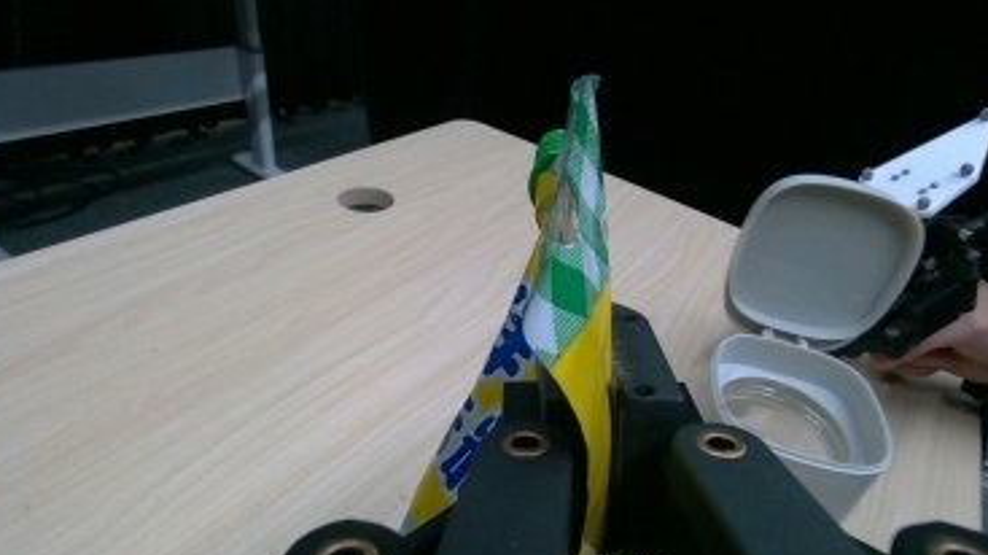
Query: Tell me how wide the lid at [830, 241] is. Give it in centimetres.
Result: roughly 7.7 cm
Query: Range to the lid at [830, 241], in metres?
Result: roughly 0.266 m
